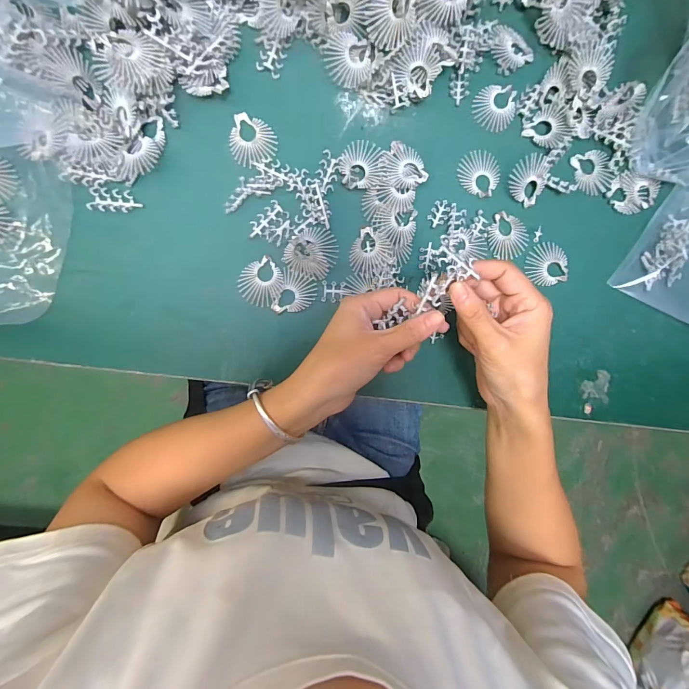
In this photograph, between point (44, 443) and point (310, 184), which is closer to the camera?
point (310, 184)

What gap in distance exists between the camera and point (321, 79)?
1.078ft

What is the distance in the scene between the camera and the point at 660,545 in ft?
4.228

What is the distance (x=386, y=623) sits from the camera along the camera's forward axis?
0.711ft

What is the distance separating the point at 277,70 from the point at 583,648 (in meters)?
0.495

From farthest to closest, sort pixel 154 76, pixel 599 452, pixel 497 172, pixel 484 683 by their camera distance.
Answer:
pixel 599 452
pixel 497 172
pixel 154 76
pixel 484 683

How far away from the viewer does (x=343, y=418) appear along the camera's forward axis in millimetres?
461

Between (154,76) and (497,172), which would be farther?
(497,172)

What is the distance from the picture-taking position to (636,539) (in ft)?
4.213

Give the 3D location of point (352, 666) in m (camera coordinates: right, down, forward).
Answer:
(0.004, 0.164, 0.188)

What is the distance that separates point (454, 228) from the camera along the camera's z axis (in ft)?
1.134

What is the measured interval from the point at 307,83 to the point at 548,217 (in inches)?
10.08

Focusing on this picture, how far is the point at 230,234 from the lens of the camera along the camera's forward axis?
1.082 feet

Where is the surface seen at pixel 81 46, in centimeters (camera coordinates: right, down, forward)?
(-21.3, -24.1, 29.9)

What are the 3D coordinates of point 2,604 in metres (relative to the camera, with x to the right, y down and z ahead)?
(-0.188, 0.143, 0.203)

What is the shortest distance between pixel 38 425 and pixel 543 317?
1291 mm

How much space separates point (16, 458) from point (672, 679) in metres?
2.063

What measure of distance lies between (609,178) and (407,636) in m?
0.425

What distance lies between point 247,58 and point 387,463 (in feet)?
1.463

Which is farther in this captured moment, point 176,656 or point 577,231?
point 577,231

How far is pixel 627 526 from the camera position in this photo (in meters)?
1.271

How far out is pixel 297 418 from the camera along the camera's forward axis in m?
0.266

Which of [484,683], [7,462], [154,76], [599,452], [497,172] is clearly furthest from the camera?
[599,452]
